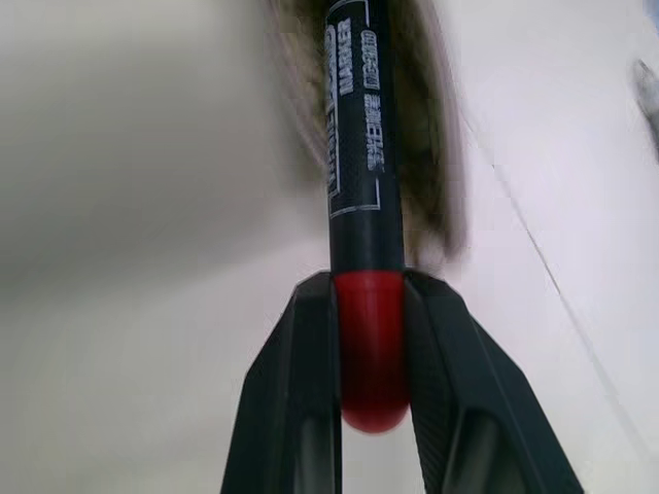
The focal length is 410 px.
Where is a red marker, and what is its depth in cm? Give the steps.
Pixel: (361, 153)
Opposite edges: (328, 217), (402, 214)
Size in pixels = √((402 − 328)² + (217 − 214)²) = 74 px
Physical size ≈ 1.8 cm
Distance from the camera = focal length × physical size ÷ size in pixels = 410 × 1.8 ÷ 74 = 10.0 cm
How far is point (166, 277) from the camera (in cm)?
13.6
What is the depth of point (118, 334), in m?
0.125
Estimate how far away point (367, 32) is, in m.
0.102
